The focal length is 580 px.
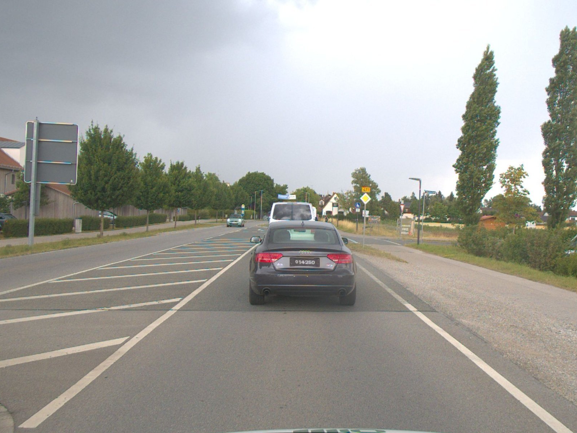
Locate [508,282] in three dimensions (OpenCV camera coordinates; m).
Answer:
(6.12, 1.74, 16.01)

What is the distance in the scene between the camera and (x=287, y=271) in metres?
8.92

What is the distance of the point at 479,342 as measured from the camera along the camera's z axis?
6936 mm

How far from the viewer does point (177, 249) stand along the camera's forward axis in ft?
81.3

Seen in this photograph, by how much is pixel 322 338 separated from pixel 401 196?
145 feet

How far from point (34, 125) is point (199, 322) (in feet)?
78.2

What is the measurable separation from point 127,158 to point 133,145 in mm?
1020

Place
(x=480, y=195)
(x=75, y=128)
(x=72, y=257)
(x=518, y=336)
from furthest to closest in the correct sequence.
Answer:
(x=480, y=195), (x=75, y=128), (x=72, y=257), (x=518, y=336)

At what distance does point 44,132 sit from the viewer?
28.8 m

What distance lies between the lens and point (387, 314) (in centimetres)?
897

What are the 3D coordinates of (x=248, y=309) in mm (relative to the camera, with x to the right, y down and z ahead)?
(-640, 1414, 9288)

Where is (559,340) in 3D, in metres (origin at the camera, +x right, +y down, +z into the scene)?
(3.65, 1.59, 7.74)

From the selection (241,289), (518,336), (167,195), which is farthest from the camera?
(167,195)

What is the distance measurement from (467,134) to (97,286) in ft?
134

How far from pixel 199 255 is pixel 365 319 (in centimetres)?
1370

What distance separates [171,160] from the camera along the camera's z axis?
65097mm

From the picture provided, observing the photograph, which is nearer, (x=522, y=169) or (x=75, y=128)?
(x=75, y=128)

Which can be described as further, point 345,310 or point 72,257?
point 72,257

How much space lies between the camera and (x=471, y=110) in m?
47.6

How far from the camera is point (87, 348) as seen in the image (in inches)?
260

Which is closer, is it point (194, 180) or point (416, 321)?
point (416, 321)

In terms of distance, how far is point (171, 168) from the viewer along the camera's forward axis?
2567 inches

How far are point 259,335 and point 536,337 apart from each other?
3746 mm
